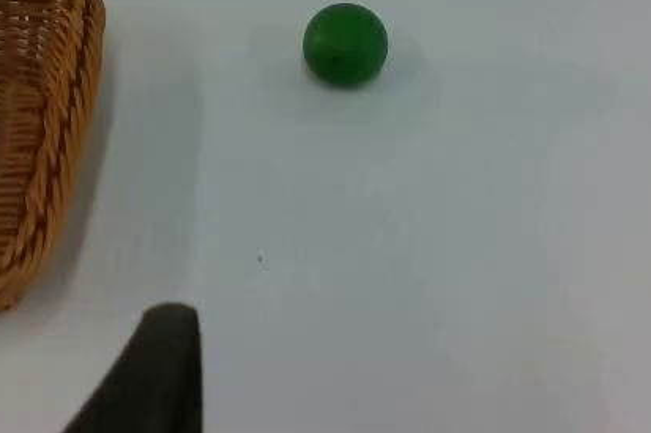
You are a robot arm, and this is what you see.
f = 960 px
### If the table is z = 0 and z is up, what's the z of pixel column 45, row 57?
2.3 cm

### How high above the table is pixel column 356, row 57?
2.8 cm

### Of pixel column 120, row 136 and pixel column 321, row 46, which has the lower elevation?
pixel column 120, row 136

